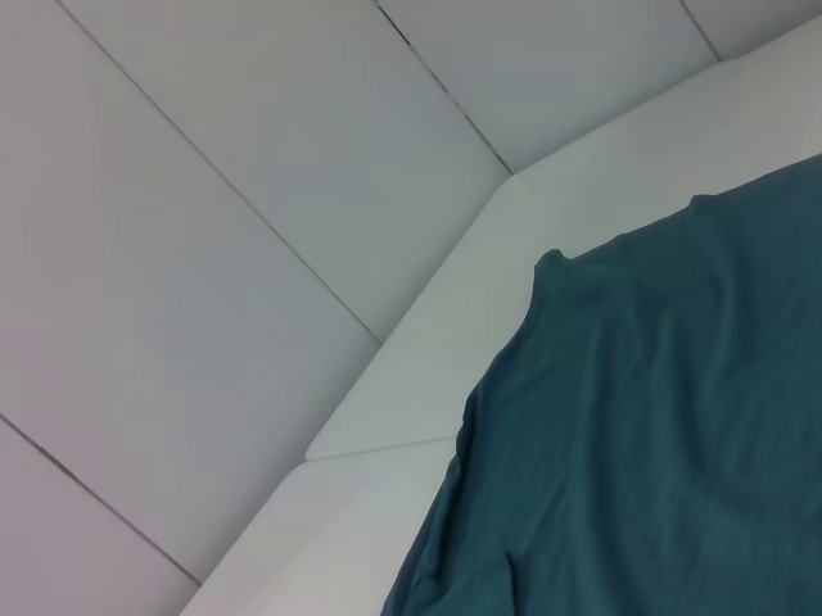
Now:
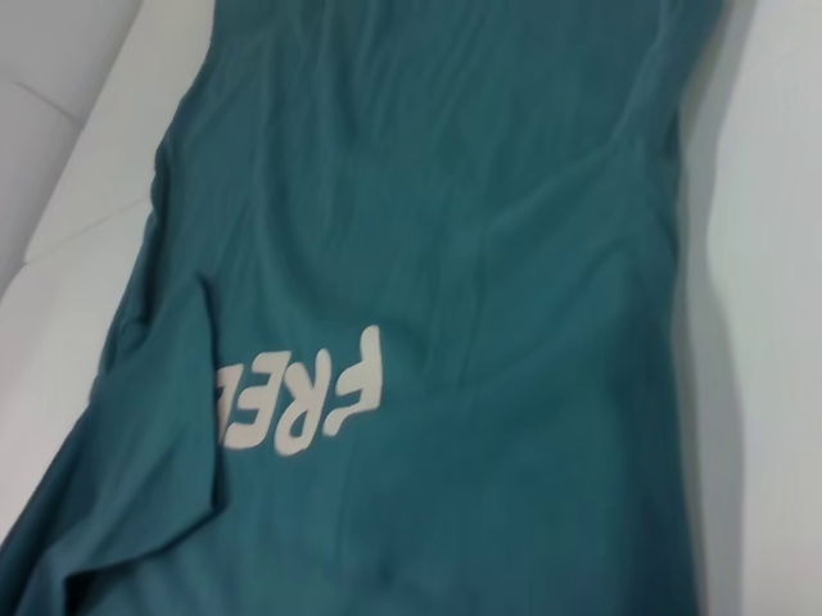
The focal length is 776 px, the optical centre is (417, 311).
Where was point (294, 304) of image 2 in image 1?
out of view
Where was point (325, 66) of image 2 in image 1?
[665, 371]
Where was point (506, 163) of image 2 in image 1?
out of view
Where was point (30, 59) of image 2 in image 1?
[355, 279]
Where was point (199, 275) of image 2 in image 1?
[506, 551]
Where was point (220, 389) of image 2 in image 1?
out of view
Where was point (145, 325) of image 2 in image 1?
[438, 582]
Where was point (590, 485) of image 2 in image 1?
out of view
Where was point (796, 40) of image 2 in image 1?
out of view
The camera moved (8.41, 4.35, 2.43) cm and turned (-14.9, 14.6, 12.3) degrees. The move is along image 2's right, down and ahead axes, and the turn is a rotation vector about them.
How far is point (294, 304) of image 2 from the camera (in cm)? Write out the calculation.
Match in image 1: out of view, so can't triangulate
Depth by eye ≈ 41.6 cm
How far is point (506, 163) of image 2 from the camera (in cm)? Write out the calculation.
Match in image 1: out of view, so can't triangulate
Depth by eye ≈ 34.8 cm
